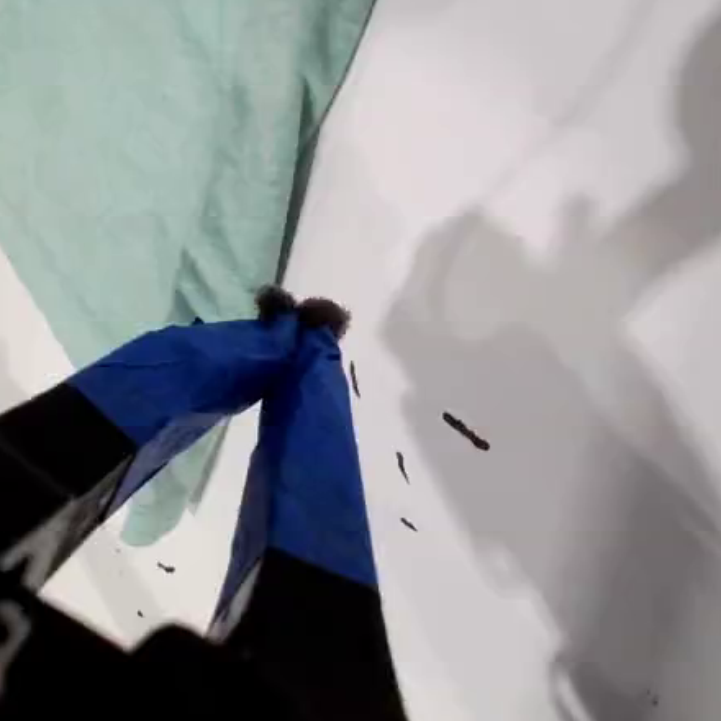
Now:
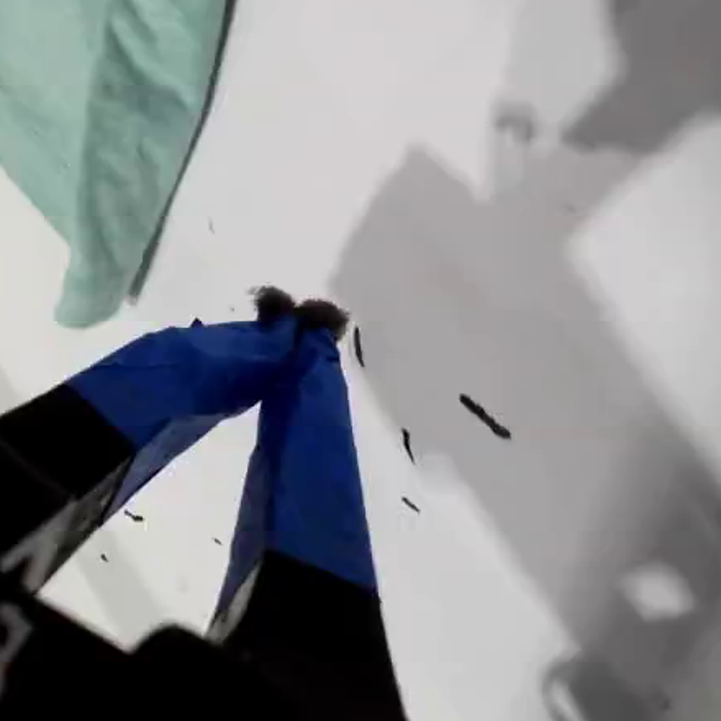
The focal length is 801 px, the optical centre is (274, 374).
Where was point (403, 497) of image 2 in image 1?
[402, 517]
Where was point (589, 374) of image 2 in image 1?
[552, 379]
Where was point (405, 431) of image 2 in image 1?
[399, 454]
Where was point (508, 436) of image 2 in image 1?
[487, 448]
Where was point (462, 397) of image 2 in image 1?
[445, 414]
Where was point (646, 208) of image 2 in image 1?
[585, 226]
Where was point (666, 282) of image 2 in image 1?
[608, 288]
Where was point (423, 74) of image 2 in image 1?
[395, 134]
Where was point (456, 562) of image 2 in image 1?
[452, 576]
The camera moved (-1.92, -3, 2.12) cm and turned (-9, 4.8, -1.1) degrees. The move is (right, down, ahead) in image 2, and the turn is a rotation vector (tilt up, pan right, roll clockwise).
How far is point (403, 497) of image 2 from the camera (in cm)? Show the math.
Same point in image 1: (402, 517)
Lens distortion: small
With the camera's turn undone = (402, 517) rotated by (9, -4.8, 1.1) degrees = (331, 391)
Disparity in y = 391 - 497 = -106 px
Pixels from centre = 391 - 374 = 17 px
Depth = (focal length · move down - pixels from centre · move ahead) / disparity = (801 · (-3) - 17 · 2.12) / (-106) = (-2403 - 36.04) / (-106) = -2439.04 / (-106) = 23.0 cm
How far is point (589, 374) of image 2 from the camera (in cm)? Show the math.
Same point in image 1: (552, 379)
Lens distortion: small
With the camera's turn undone = (552, 379) rotated by (9, -4.8, 1.1) degrees = (482, 258)
Disparity in y = 258 - 374 = -116 px
Pixels from centre = 258 - 374 = -116 px
Depth = (focal length · move down - pixels from centre · move ahead) / disparity = (801 · (-3) - (-116) · 2.12) / (-116) = (-2403 - (-245.92)) / (-116) = -2157.08 / (-116) = 18.6 cm
